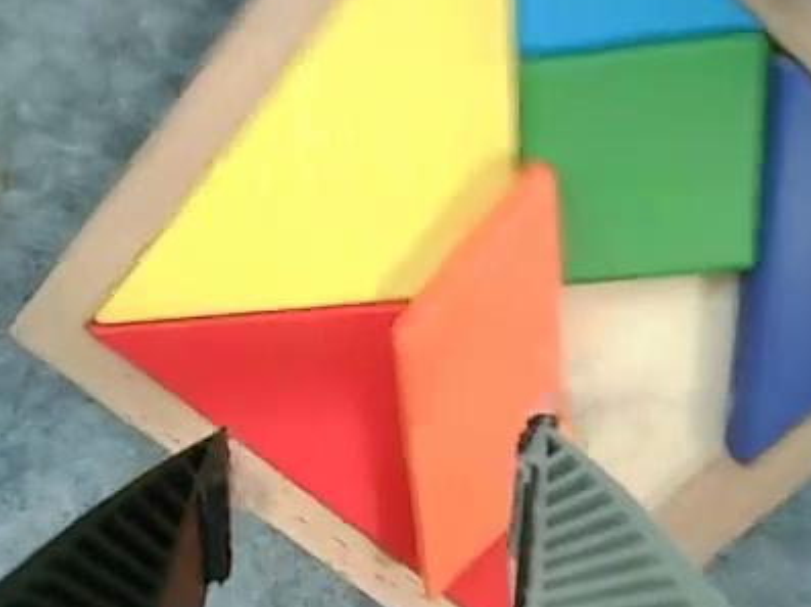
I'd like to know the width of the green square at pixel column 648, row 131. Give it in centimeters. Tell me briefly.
3.1 cm wide.
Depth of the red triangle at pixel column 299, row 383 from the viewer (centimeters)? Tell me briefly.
15.3 cm or so.
